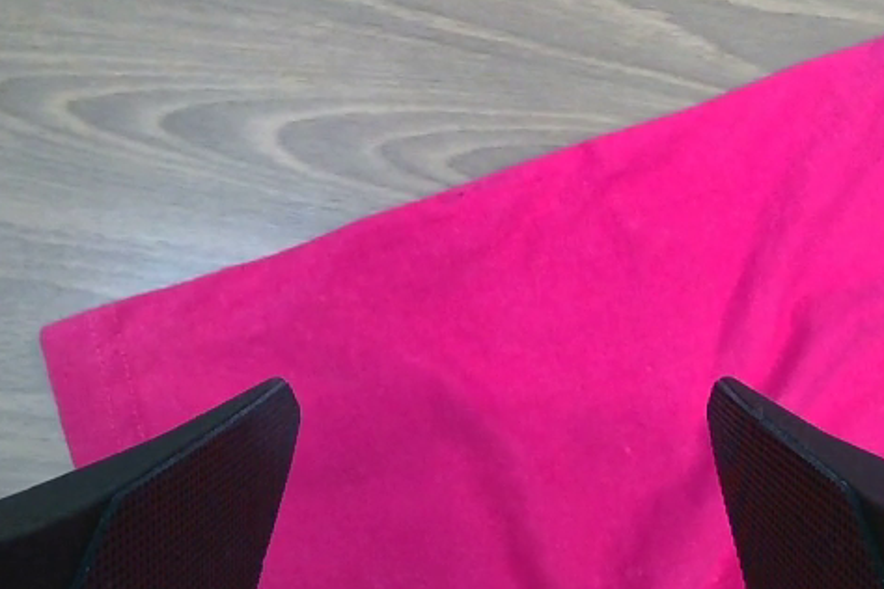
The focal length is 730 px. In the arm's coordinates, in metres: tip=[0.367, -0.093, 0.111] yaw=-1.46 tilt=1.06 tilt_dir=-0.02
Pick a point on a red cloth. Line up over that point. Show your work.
Red cloth: at (873, 235)
Spot straight below the gripper: (445, 408)
Error right in the picture ≈ 0.163 m
Error up in the picture ≈ 0.066 m
Picture right, in the arm's axes = (cos(yaw), sin(yaw)) = (cos(-1.46), sin(-1.46)) = (0.111, -0.994)
Picture up, in the arm's axes = (-sin(yaw), cos(yaw)) = (0.994, 0.111)
Move = error right × picture right + error up × picture up = 0.163 × (0.111, -0.994) + 0.066 × (0.994, 0.111) = (0.084, -0.155) m
Goal = tip + move = (0.367, -0.093) + (0.084, -0.155) = (0.451, -0.248) m
Distance to move = √(0.084² + (-0.155)²) = 0.176 m
Lined up before moving (within 0.02 m)? 0.176 ≥ 0.02, so no
